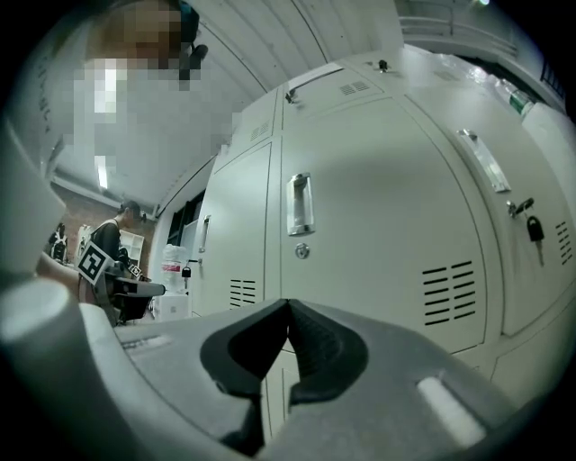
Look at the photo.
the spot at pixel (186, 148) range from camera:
1.663 metres
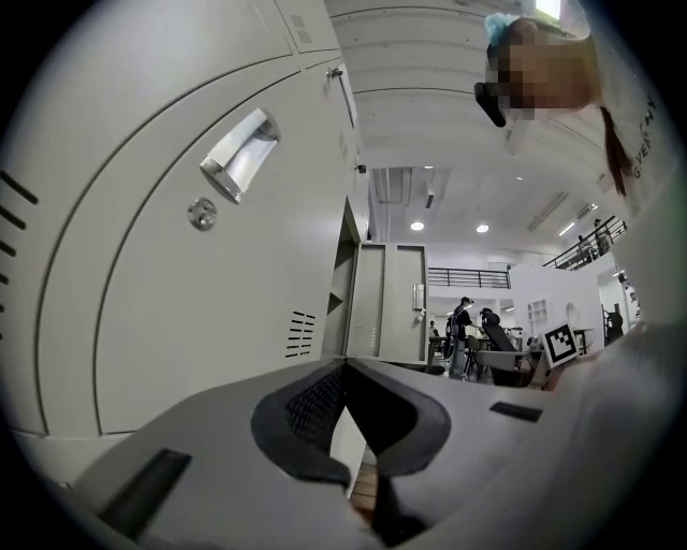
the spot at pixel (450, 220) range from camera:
5.370 metres
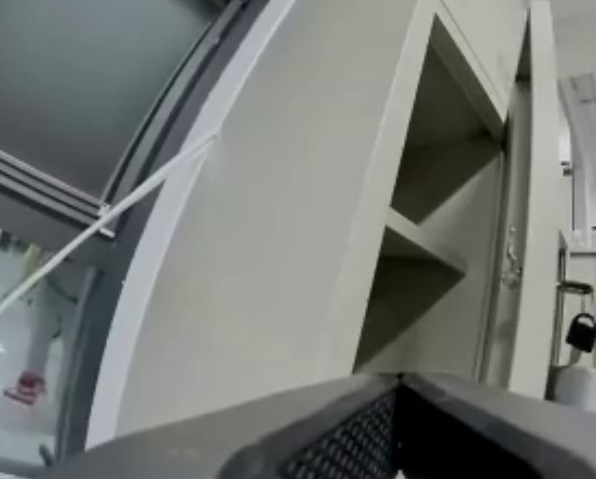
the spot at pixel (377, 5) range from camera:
0.338 metres
